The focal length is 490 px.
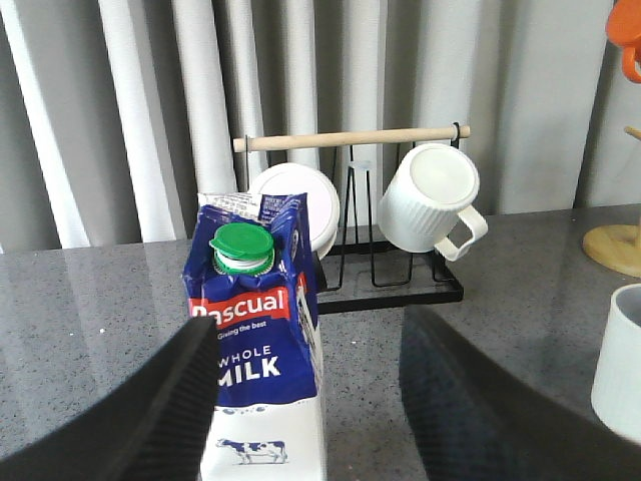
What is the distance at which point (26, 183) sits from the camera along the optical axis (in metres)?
0.668

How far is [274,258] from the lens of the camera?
0.832 feet

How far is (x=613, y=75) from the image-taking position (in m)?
0.652

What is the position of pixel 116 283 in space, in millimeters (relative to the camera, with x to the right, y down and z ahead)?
(-240, 73, 584)

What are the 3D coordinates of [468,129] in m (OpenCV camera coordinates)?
(0.151, -0.093, 0.508)

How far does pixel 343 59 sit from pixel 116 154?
0.325 m

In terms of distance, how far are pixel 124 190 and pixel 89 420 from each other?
0.662 m

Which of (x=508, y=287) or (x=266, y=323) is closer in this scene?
(x=266, y=323)

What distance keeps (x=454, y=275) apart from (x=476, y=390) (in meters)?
0.517

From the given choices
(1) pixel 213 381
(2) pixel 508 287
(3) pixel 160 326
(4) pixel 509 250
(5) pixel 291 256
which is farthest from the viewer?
(4) pixel 509 250

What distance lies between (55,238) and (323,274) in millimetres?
446

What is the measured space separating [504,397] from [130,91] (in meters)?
0.604

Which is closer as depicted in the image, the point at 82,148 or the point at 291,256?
the point at 291,256

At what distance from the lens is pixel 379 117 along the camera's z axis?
64.0cm

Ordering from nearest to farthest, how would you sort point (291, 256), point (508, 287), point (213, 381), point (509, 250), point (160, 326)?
point (213, 381)
point (291, 256)
point (160, 326)
point (508, 287)
point (509, 250)

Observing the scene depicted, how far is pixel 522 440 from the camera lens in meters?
0.064

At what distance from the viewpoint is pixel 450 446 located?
0.086 m

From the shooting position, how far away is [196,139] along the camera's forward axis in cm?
62.3

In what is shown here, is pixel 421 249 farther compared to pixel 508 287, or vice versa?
pixel 508 287

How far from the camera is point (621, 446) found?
0.062m

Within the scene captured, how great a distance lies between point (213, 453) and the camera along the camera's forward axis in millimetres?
275

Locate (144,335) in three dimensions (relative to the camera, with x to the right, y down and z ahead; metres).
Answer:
(-0.174, 0.113, 0.492)
